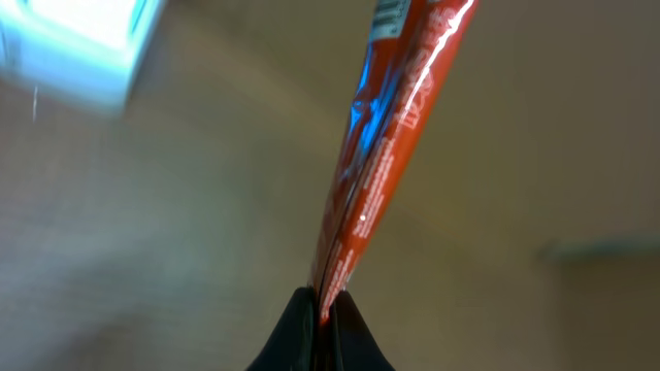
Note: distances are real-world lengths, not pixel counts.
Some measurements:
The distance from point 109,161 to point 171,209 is 61 mm.
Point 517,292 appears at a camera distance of 511 mm.
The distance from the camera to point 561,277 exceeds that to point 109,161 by 319 mm.
